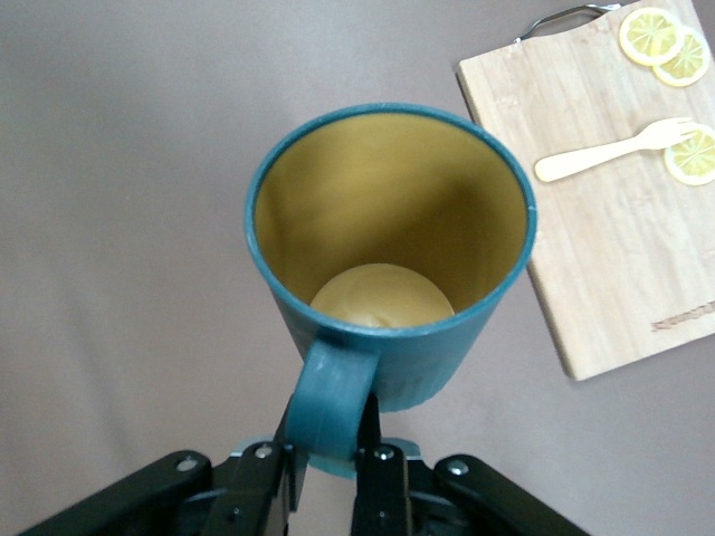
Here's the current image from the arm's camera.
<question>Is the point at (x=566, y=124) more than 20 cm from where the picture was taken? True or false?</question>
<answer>True</answer>
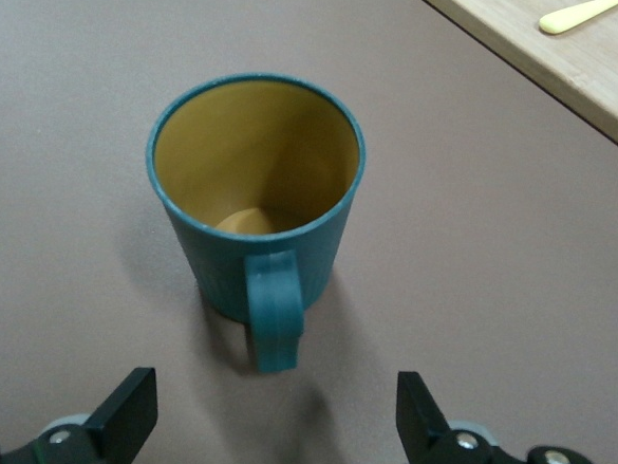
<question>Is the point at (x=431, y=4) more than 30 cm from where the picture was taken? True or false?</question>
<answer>True</answer>
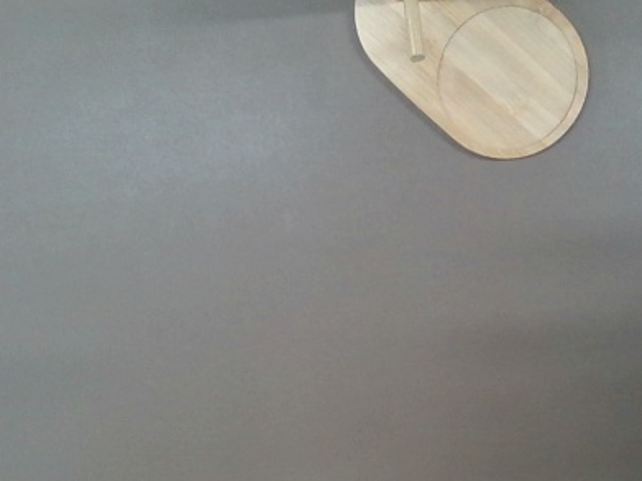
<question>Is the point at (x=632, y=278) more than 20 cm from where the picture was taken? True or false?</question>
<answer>True</answer>
